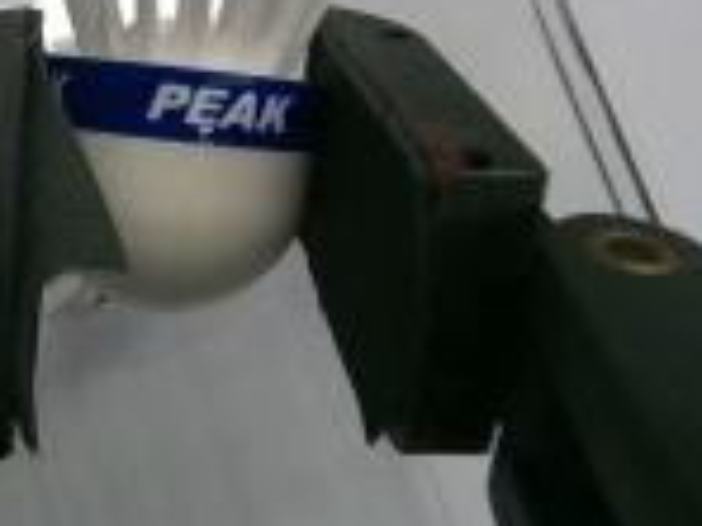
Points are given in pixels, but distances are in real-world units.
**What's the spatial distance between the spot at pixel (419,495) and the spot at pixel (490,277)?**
4.3 in

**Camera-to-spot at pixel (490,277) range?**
3.4 in

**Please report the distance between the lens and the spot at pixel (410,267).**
3.3 in

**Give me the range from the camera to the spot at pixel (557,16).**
8.6 in

